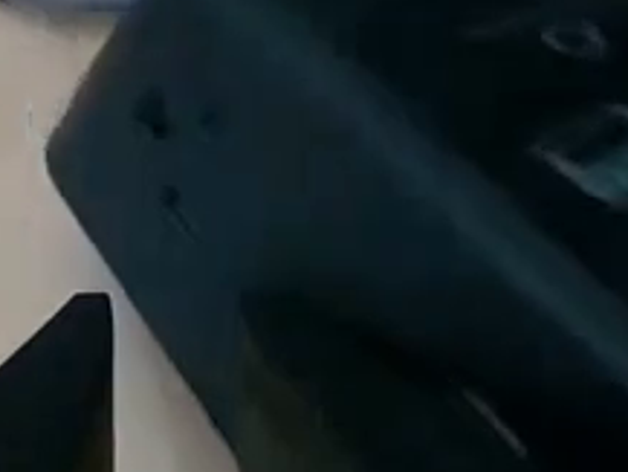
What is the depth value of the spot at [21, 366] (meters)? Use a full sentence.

The distance from the camera to the spot at [21, 366] comes out to 0.082 m.

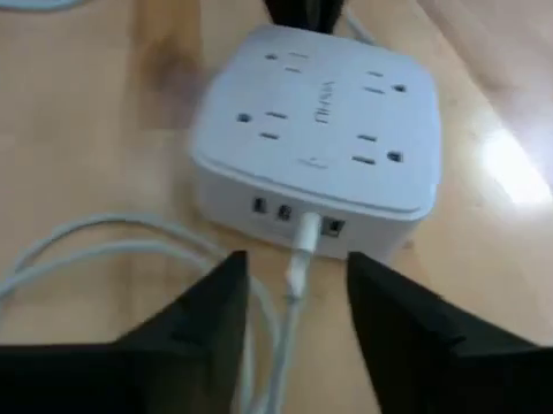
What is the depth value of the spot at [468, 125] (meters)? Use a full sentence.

The distance from the camera to the spot at [468, 125] comes out to 0.231 m.

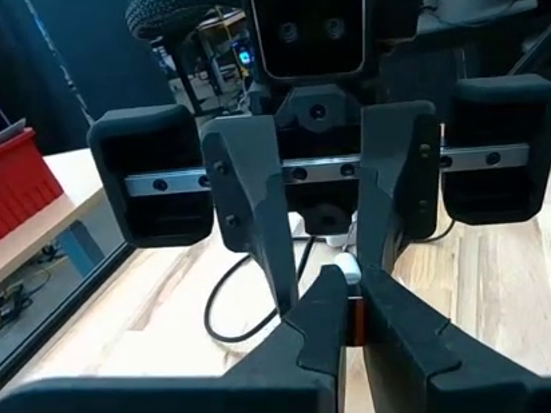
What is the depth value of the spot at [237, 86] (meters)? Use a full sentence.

The distance from the camera to the spot at [237, 86] comes out to 4.997 m.

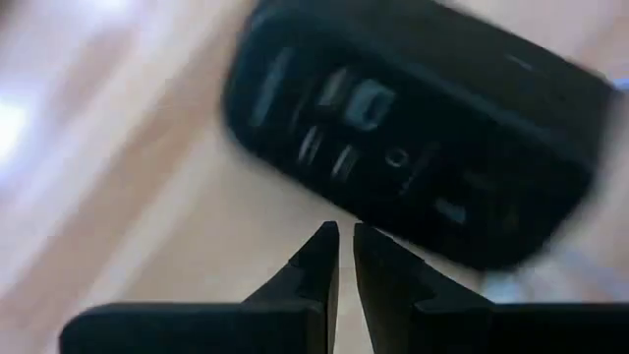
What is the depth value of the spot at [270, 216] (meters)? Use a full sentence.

The distance from the camera to the spot at [270, 216] comes out to 0.150 m.

